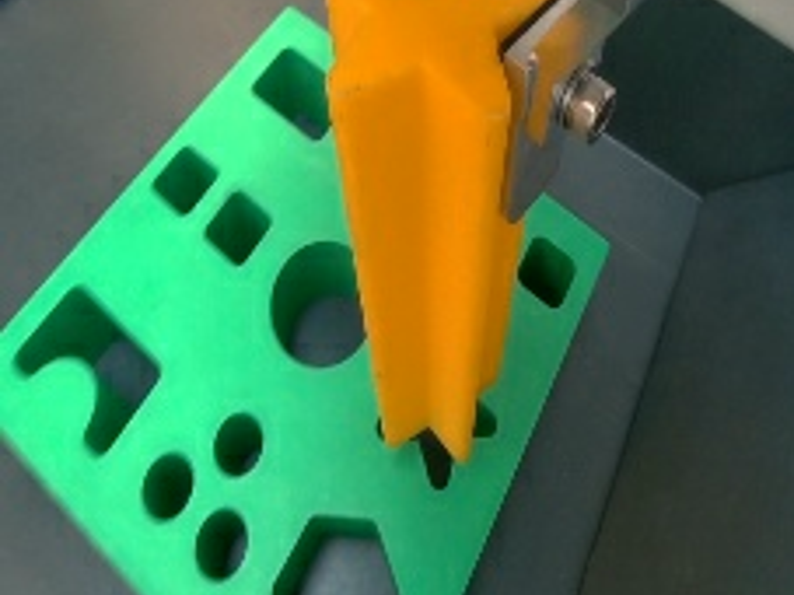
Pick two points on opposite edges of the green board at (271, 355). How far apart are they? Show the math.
Actual span ~ 22.9 cm
Edges: (95, 224), (491, 519)
Span in pixels = sqrt((491 - 95)**2 + (519 - 224)**2) = 494 px
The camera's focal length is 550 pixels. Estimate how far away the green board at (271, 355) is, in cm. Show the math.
Distance = focal length * actual span / span in pixels = 550 * 22.9 / 494 = 25.5 cm
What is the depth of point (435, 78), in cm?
11.3
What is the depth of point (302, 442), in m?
0.249
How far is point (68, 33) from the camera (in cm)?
39.4
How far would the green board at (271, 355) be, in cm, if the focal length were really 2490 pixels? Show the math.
Distance = focal length * actual span / span in pixels = 2490 * 22.9 / 494 = 115.4 cm
